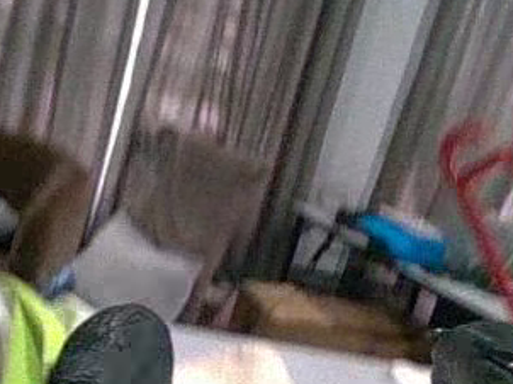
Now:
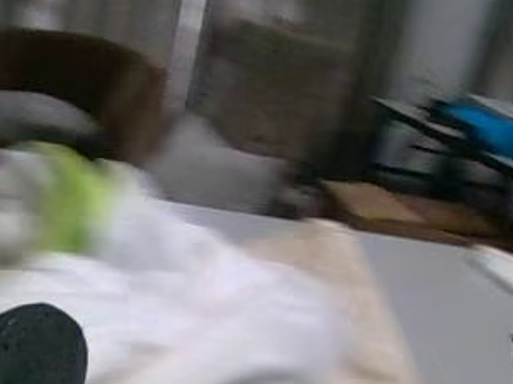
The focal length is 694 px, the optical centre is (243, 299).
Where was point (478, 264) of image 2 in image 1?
[389, 377]
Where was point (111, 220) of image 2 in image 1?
hidden
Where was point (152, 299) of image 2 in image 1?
out of view
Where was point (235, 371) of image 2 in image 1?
out of view
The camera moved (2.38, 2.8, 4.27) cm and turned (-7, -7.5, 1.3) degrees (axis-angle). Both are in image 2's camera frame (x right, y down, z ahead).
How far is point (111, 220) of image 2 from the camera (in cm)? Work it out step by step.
Same point in image 1: hidden, so can't triangulate
Estimated depth ≈ 34.3 cm
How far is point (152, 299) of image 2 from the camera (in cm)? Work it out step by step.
Same point in image 1: out of view, so can't triangulate
Estimated depth ≈ 28.3 cm
